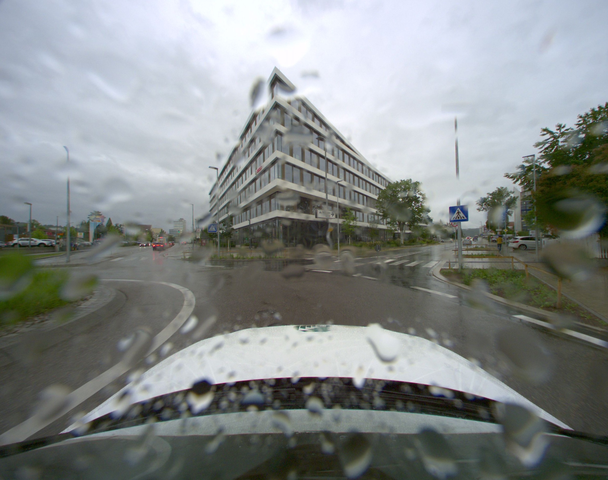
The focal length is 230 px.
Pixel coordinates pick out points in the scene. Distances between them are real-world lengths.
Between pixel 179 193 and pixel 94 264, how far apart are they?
7.83 m

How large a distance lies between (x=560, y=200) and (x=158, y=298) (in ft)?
55.6

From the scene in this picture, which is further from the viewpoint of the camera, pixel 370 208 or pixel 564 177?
pixel 370 208

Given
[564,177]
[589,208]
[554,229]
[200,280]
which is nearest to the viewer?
[589,208]

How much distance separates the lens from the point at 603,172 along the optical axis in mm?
9577

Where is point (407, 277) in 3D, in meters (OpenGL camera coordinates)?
(4.07, -1.58, -9.33)

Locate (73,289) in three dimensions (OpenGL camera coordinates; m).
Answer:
(-5.01, -1.08, -4.86)

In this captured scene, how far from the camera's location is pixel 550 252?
16886mm

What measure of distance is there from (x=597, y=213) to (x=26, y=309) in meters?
18.0

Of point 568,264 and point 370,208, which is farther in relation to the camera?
point 370,208

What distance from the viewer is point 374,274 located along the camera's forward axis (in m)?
10.00

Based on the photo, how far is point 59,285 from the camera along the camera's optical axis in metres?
4.68

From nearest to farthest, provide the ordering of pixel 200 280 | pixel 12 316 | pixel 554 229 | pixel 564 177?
pixel 12 316, pixel 564 177, pixel 554 229, pixel 200 280

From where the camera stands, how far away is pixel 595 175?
31.5 feet

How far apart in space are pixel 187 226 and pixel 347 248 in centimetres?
2159

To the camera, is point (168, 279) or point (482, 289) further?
point (168, 279)

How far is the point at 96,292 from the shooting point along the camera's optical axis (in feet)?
19.7

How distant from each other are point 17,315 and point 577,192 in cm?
1832

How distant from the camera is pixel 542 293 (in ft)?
20.1

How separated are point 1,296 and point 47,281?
4.34ft

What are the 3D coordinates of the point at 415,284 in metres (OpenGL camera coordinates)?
(3.66, -1.55, -7.79)

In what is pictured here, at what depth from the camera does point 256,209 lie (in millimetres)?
47420

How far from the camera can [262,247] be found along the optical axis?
44475mm
